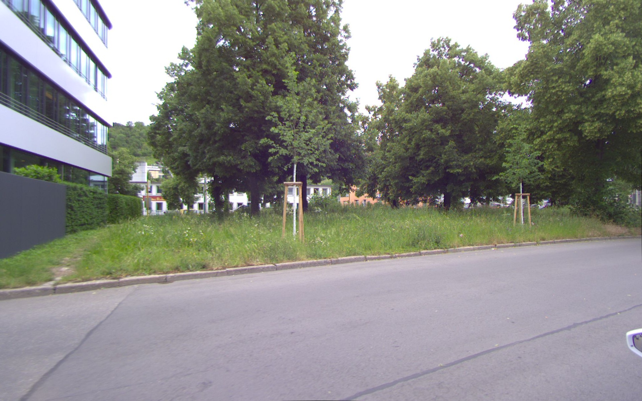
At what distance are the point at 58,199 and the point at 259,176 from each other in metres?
15.0

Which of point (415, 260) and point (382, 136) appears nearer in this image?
point (415, 260)

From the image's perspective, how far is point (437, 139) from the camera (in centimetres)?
2308

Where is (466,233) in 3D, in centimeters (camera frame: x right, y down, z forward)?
(496, 102, 1139)

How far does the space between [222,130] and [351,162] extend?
24.1 ft

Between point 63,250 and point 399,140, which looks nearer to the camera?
point 63,250

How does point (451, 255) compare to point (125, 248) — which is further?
point (451, 255)

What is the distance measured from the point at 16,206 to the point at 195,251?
420 centimetres

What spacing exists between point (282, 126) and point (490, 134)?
22155mm

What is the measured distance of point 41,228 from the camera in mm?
8692

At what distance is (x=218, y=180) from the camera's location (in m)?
27.5

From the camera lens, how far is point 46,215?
9.00 m

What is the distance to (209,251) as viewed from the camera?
8028 mm

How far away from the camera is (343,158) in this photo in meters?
19.8

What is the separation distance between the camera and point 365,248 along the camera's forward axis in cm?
901

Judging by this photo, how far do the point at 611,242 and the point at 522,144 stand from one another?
558cm

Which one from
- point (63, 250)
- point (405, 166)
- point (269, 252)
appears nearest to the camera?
point (269, 252)

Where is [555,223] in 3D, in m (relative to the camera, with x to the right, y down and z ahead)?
(9.97, 0.86, 14.13)

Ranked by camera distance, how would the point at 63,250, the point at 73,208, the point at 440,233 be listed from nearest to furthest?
1. the point at 63,250
2. the point at 440,233
3. the point at 73,208

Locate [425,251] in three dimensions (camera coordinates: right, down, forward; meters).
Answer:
(3.02, 1.37, 9.70)

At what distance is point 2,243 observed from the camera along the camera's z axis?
6855 millimetres

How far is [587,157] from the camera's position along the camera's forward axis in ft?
63.1

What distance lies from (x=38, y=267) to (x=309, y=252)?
213 inches
